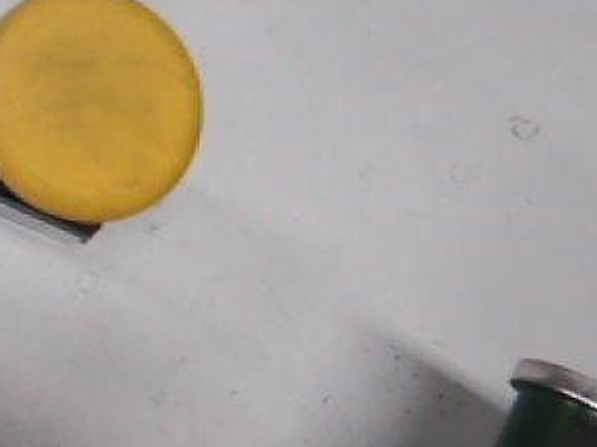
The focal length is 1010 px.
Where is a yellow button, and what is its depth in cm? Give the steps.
Location: (85, 87)
Opposite edges: (2, 20), (171, 189)
Size in the image = sqrt((171 - 2)^2 + (189 - 20)^2) = 239 px
Physical size ≈ 3.8 cm
Depth = focal length * physical size / size in the image = 1010 * 3.8 / 239 = 16.1 cm
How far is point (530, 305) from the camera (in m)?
0.27
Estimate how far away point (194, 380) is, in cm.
24.4
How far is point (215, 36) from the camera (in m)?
0.25
